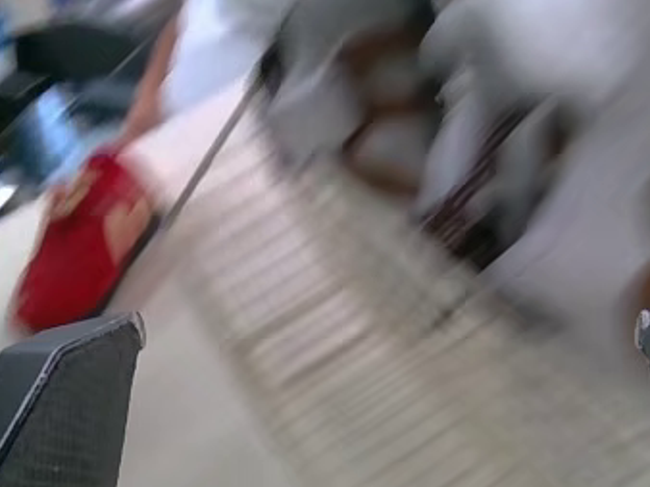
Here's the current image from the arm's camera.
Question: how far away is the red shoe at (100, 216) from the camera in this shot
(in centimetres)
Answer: About 53.4 cm

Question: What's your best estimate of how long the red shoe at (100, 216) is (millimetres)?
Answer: About 136 mm

